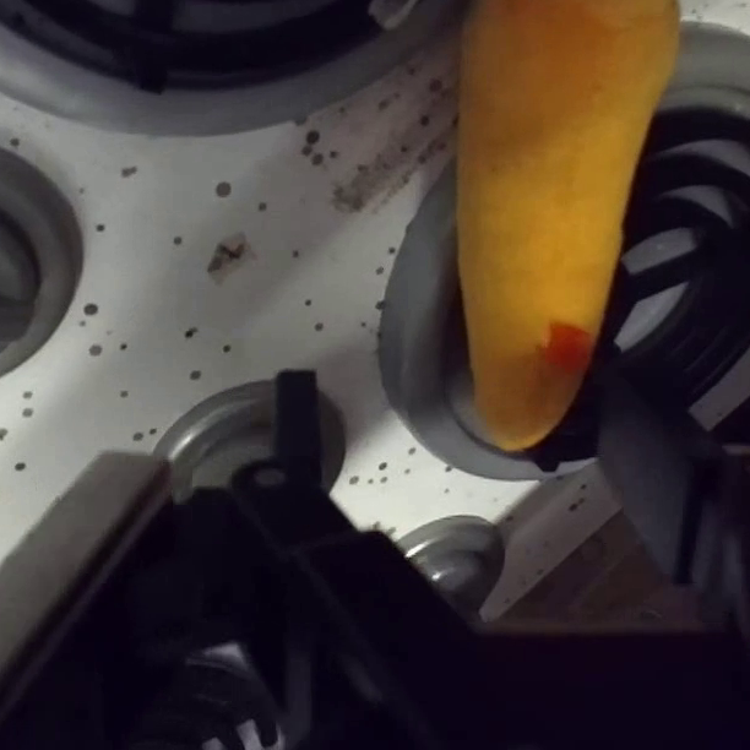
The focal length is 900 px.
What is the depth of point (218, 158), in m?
0.179
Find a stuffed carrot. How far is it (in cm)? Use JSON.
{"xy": [563, 173], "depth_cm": 16.4}
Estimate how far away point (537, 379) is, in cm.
18.8
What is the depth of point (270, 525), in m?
0.106
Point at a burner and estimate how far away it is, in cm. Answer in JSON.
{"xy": [722, 213], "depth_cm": 23.2}
